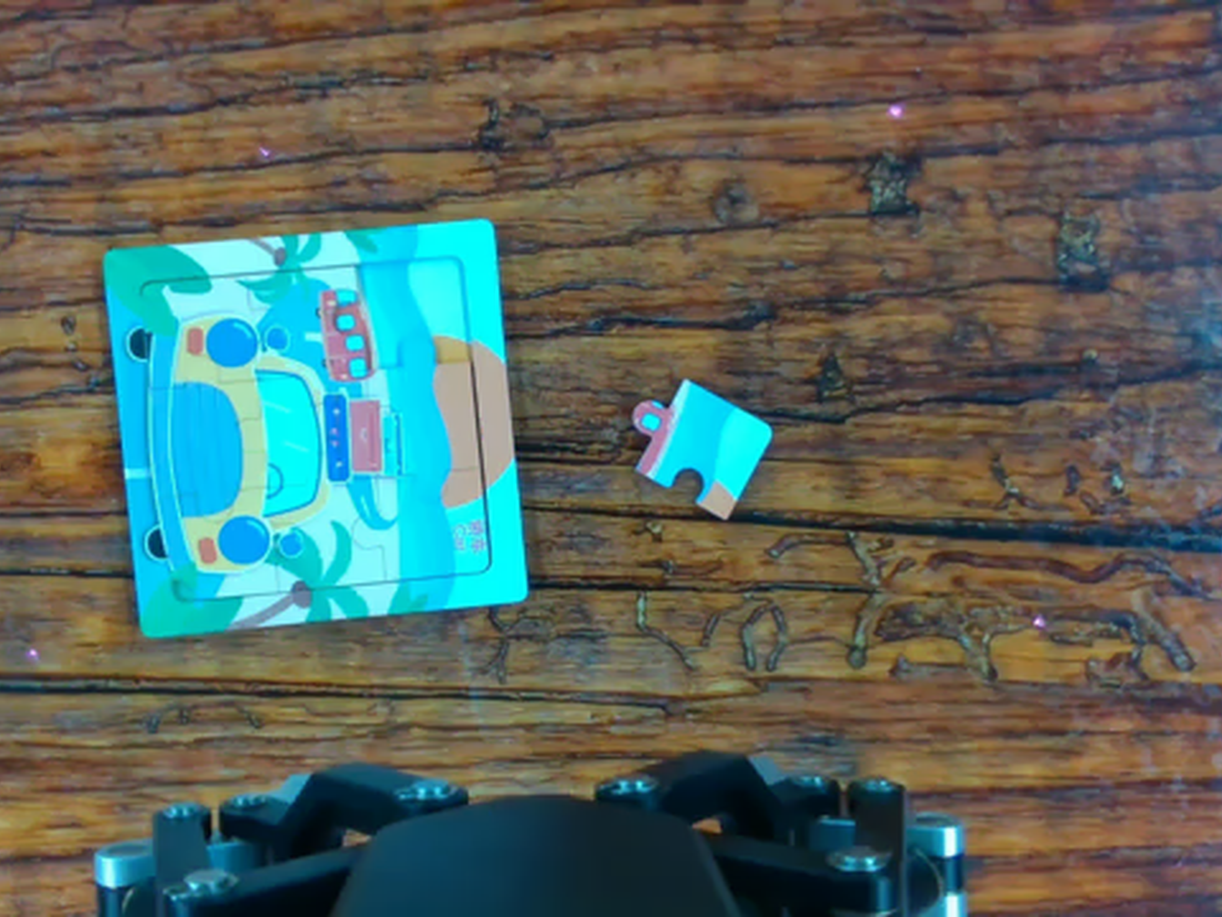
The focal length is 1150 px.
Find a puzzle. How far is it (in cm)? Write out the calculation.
Location: (709, 436)
Edge pixels: (634, 410), (750, 474)
Apparent span = sqrt((750 - 634)^2 + (474 - 410)^2) = 132 px
Physical span ≈ 5.1 cm
Depth = focal length * physical span / apparent span = 1150 * 5.1 / 132 = 44.4 cm
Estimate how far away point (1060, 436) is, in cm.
44.8
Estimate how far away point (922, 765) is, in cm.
44.9
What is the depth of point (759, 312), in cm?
44.5
